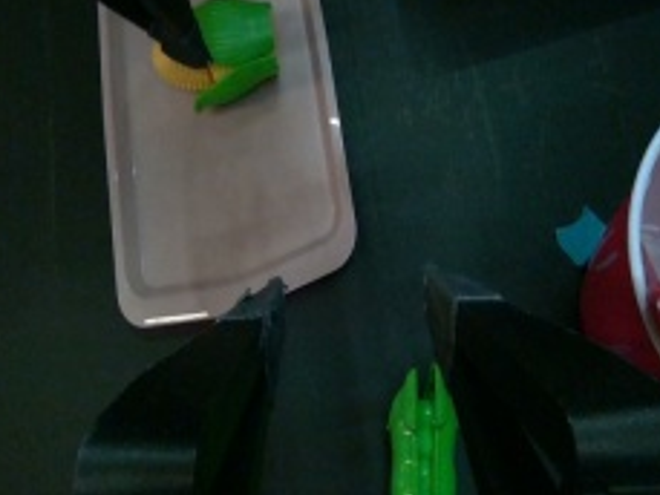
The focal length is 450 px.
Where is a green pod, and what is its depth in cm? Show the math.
Position in the image: (422, 427)
Edge pixels: (393, 487), (453, 487)
Size in the image = 453 - 393 = 60 px
Real size ~ 3.3 cm
Depth = focal length * real size / size in the image = 450 * 3.3 / 60 = 24.8 cm
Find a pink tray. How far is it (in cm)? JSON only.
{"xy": [206, 208], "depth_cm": 31.2}
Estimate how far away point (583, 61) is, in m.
0.296
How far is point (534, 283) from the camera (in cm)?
27.5
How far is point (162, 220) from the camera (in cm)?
31.4
